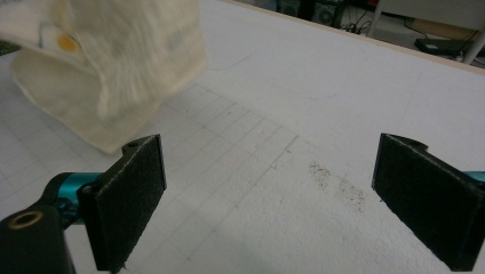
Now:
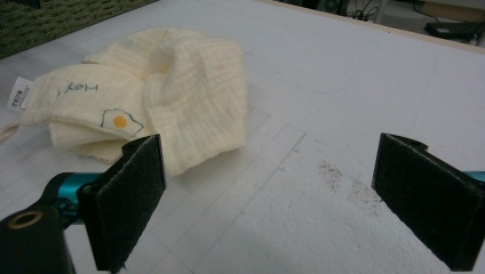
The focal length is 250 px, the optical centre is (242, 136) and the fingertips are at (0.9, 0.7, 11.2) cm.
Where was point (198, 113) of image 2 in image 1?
[193, 113]
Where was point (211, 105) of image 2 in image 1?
[206, 106]
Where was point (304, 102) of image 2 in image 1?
[297, 106]
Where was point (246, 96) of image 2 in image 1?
[242, 99]
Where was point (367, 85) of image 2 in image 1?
[356, 93]
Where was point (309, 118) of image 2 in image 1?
[301, 121]
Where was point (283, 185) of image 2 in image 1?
[275, 182]
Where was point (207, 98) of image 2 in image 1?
[203, 100]
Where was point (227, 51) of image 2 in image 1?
[224, 56]
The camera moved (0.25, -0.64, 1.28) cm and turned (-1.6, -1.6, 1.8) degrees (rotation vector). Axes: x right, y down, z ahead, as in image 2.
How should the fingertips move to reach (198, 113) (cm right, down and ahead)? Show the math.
In image 1: (193, 113)
Lens distortion: small
Without the rotation = (193, 113) rotated by (1.6, 1.6, -1.8) degrees = (199, 108)
Disparity in y = 108 - 113 = -5 px, too small to triangulate
Estimated depth ≈ 19.2 cm
Right of the camera = (x - centre x) × depth / focal length = (198 - 242) × 19.2 / 250 = -3.4 cm
Down from the camera = (y - centre y) × depth / focal length = (113 - 136) × 19.2 / 250 = -1.8 cm
From the fingertips = (right, down, depth) - fingertips = (-3.4, -1.8, 19.2) - (0.9, 0.7, 11.2) = (-4.3, -2.5, 8.0) cm
If I closed now, would that point be between the fingertips? no
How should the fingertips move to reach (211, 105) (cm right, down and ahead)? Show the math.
In image 1: (206, 106)
Lens distortion: small
Without the rotation = (206, 106) rotated by (1.6, 1.6, -1.8) degrees = (212, 100)
Disparity in y = 100 - 105 = -5 px, too small to triangulate
Estimated depth ≈ 19.2 cm
Right of the camera = (x - centre x) × depth / focal length = (211 - 242) × 19.2 / 250 = -2.4 cm
Down from the camera = (y - centre y) × depth / focal length = (105 - 136) × 19.2 / 250 = -2.4 cm
From the fingertips = (right, down, depth) - fingertips = (-2.4, -2.4, 19.2) - (0.9, 0.7, 11.2) = (-3.3, -3.1, 8.0) cm
If I closed now, would that point be between the fingertips? no
